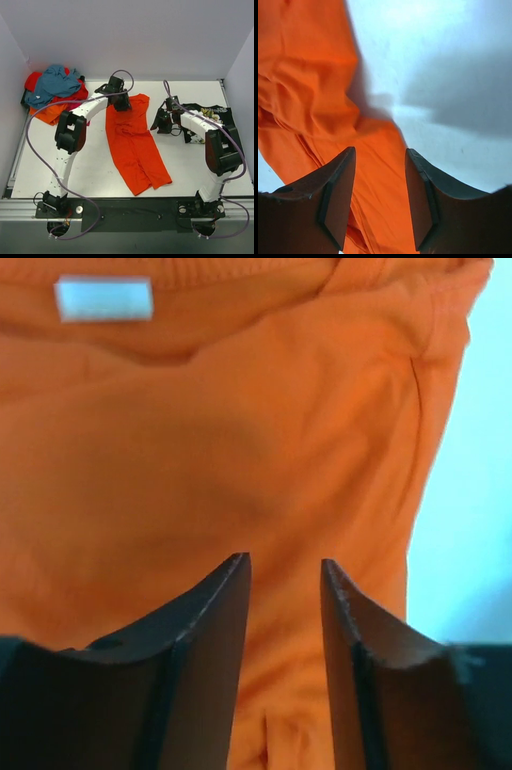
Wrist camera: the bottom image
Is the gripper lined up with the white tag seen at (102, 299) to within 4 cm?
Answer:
no
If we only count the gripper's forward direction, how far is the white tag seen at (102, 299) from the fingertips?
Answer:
51 mm
